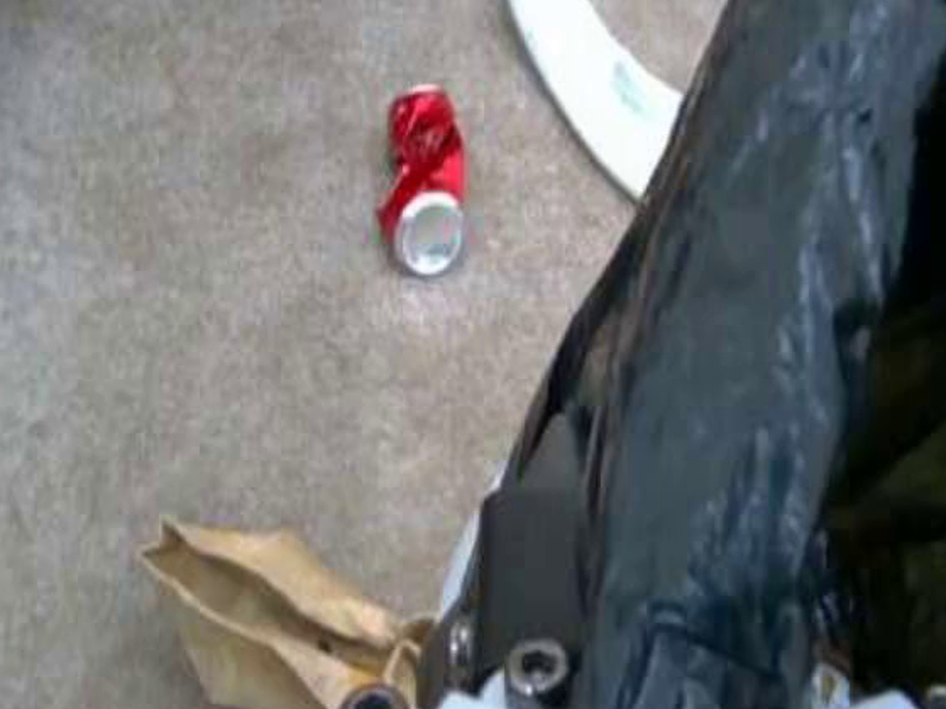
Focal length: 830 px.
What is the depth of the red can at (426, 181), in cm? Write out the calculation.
Actual size ≈ 5.5 cm
Edges: (392, 180), (465, 183)
Size in pixels = √((465 - 392)² + (183 - 180)²) = 73 px
Depth = focal length × actual size / size in pixels = 830 × 5.5 / 73 = 62.5 cm
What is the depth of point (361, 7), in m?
0.736
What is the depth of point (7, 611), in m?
0.481
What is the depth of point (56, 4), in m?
0.681
